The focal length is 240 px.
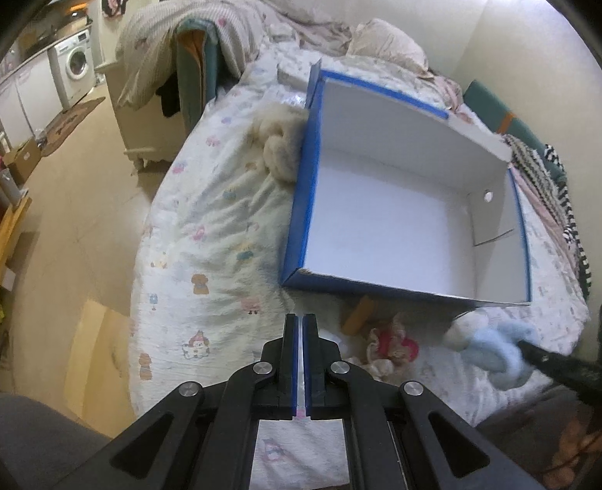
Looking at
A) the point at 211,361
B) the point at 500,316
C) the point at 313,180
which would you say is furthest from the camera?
the point at 500,316

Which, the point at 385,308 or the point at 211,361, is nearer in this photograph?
the point at 211,361

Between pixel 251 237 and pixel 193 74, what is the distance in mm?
417

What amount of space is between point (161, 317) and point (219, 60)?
54.1cm

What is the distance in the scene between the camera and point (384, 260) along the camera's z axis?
31.2 centimetres

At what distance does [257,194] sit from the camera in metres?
0.34

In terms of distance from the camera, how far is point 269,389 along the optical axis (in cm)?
6.8

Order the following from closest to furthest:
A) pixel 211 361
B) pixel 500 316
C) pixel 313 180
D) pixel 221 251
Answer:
pixel 313 180 < pixel 211 361 < pixel 221 251 < pixel 500 316

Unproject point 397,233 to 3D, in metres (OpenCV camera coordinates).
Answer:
(0.140, -0.018, 0.328)

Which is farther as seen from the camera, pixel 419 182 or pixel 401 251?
pixel 419 182

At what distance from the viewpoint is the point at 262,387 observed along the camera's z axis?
69 millimetres

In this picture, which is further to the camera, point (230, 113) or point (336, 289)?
point (230, 113)

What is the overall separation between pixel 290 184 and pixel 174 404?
0.33 m

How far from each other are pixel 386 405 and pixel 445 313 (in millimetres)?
308

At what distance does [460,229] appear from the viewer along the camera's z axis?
355 millimetres

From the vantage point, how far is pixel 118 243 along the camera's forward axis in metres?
0.75

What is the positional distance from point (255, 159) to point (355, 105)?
0.591 ft

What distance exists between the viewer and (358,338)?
0.26 meters

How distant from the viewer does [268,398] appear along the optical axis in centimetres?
6.5

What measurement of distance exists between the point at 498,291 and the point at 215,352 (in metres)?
0.41

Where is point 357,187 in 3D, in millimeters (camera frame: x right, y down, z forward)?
(83, -85, 339)

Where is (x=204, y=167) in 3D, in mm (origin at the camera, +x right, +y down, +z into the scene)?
(-146, -118, 326)

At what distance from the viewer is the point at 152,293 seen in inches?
8.98
